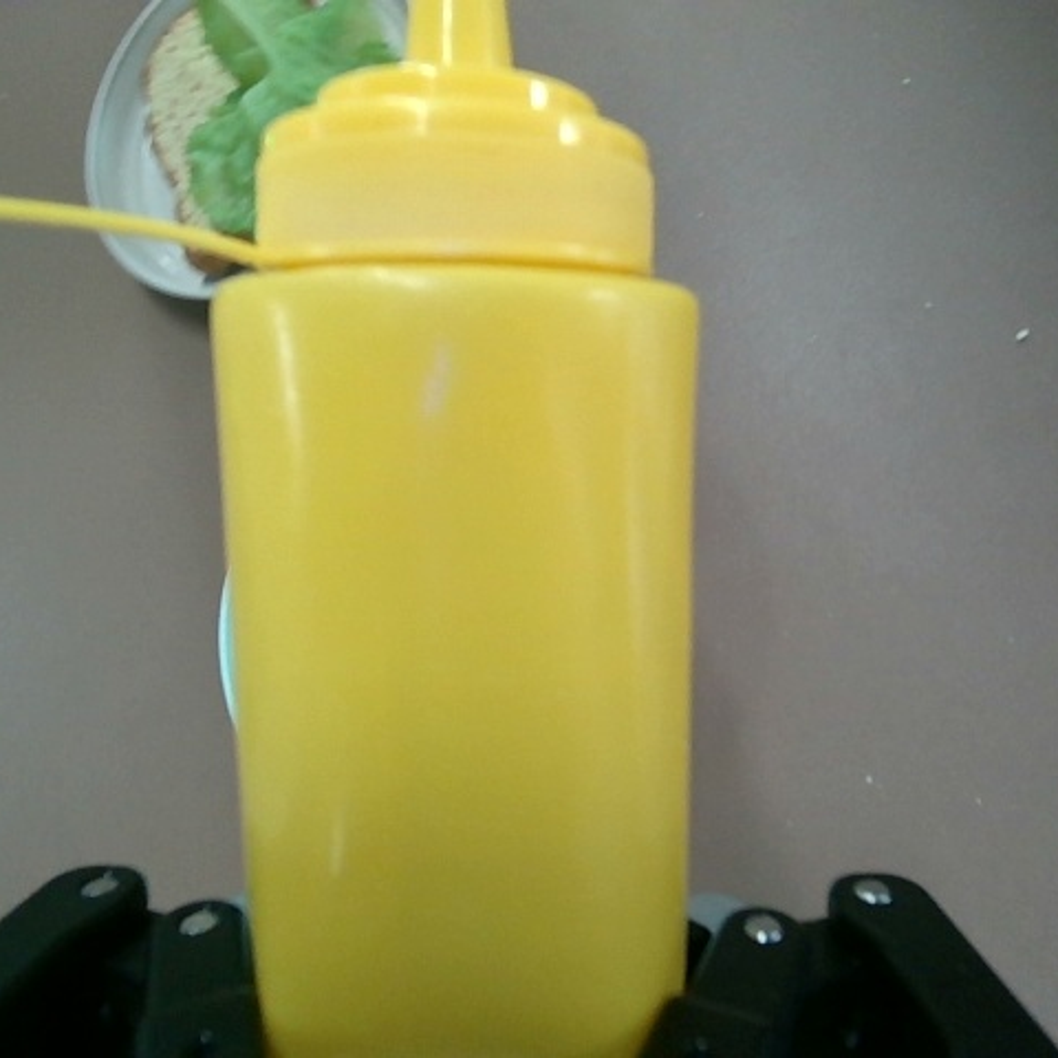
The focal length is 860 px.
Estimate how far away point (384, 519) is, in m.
0.074
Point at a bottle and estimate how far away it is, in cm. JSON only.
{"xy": [452, 618], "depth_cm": 7.6}
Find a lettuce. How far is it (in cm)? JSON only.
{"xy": [283, 67], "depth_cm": 39.4}
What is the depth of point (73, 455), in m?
0.453
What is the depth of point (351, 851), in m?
0.079
